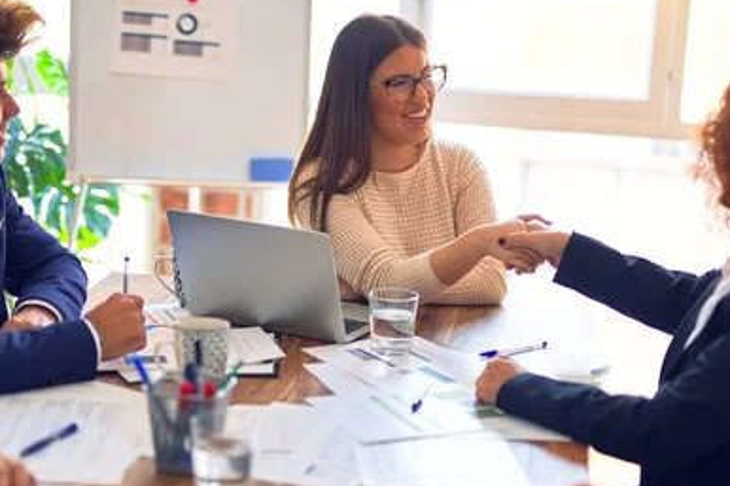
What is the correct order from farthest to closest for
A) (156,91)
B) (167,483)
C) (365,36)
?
(156,91) → (365,36) → (167,483)

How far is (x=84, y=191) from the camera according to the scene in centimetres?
348

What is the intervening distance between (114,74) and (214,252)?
1384 millimetres

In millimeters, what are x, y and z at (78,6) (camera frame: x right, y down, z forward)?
(-725, -598, 3338)

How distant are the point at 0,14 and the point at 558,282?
1.03 metres

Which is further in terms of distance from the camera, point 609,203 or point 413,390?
point 609,203

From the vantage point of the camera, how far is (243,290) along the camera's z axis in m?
2.16

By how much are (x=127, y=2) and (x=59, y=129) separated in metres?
0.50

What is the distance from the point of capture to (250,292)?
7.05 ft

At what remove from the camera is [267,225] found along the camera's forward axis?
81.9 inches

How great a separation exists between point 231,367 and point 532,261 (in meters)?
0.64

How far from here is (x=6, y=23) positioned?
220 centimetres

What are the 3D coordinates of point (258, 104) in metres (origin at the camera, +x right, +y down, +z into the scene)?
(-0.28, -0.36, 3.42)

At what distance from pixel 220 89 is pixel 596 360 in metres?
1.60

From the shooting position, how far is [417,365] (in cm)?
204

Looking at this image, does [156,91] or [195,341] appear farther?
[156,91]

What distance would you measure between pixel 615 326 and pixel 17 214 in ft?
7.14

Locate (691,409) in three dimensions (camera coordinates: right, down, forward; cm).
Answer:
(41, 21, 166)

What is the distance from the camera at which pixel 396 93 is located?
266 centimetres

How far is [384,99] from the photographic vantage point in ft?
8.77

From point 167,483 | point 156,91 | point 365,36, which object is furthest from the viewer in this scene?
point 156,91

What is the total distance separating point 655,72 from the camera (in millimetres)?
3576

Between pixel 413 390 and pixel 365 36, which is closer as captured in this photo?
pixel 413 390
